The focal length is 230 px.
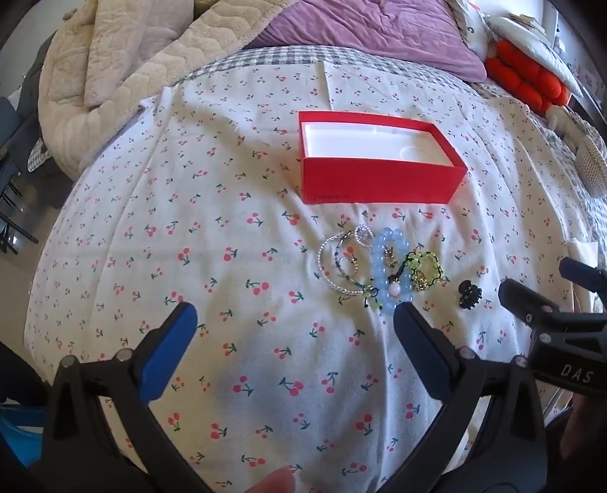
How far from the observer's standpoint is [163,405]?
132 millimetres

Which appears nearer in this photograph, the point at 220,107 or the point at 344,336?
the point at 344,336

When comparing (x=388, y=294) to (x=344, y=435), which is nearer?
(x=344, y=435)

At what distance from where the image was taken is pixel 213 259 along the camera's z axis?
0.20 m

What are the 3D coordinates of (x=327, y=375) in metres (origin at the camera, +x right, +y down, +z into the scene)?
(0.025, 0.101, 0.151)

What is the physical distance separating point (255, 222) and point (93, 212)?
0.27 m

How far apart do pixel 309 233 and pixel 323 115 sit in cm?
13.9

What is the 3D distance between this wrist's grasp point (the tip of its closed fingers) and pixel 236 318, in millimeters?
67

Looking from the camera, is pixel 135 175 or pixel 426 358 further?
pixel 135 175

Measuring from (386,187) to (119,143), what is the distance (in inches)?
17.97

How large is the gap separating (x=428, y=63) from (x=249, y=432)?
2.800 feet

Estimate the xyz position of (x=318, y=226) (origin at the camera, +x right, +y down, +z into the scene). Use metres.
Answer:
(0.024, -0.012, 0.220)

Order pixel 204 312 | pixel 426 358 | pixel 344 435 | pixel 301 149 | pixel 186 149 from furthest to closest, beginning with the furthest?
pixel 186 149
pixel 301 149
pixel 204 312
pixel 344 435
pixel 426 358

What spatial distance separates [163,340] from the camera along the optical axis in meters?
0.07

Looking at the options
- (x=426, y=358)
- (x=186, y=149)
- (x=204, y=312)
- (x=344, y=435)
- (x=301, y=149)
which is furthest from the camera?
(x=186, y=149)

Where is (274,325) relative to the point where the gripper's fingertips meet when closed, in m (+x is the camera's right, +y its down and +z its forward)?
(-0.014, 0.032, 0.039)

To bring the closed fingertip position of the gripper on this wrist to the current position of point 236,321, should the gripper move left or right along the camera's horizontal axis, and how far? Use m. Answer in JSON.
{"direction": "left", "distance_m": 0.044}

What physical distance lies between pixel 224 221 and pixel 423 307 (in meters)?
0.20

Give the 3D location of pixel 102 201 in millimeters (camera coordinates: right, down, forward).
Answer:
(-295, -58, 269)

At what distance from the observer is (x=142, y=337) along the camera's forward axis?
164 millimetres

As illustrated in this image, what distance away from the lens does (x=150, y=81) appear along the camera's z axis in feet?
1.19

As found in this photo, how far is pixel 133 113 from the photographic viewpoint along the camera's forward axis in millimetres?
364

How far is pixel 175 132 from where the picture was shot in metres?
0.32

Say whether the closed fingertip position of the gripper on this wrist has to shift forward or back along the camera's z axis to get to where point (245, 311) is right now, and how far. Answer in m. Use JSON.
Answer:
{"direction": "forward", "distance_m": 0.045}

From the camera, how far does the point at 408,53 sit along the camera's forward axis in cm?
44.3

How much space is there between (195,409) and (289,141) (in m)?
0.31

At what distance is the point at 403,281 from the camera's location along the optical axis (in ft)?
0.62
